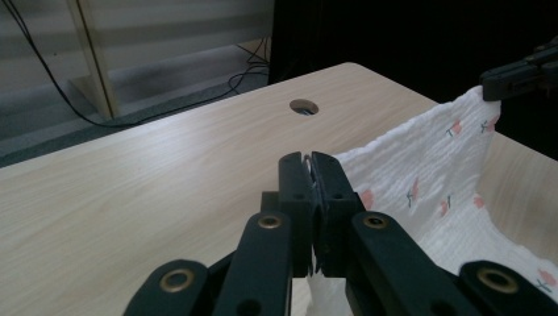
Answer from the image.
**Does point (241, 175) or point (117, 127) sit farther from the camera?**
Of point (241, 175) and point (117, 127), the more distant from the viewpoint is point (117, 127).

**Does point (111, 95) or point (553, 190) sit farther from the camera?**
Of point (111, 95) and point (553, 190), the more distant from the viewpoint is point (111, 95).

**Does point (103, 241) or point (121, 115) sit farther from the camera?**
Of point (103, 241) and point (121, 115), the more distant from the viewpoint is point (121, 115).

**I want to know how far point (234, 184) is from the camera.**
Seen from the camera, point (234, 184) lies at a depth of 32.7 cm.

**Can you measure point (121, 115) to point (117, 127)?**
Measured in 3D, the distance from point (121, 115) to point (117, 127) is 10.3 cm.

**Find the real distance, not the image one, between point (241, 175) and point (553, 190).**
In the real scene, point (241, 175) and point (553, 190) are separated by 42.7 cm, point to point.

**how far apart point (234, 184) and point (111, 95)**
The straight-line distance between point (234, 184) and point (111, 95) is 124.6 cm.

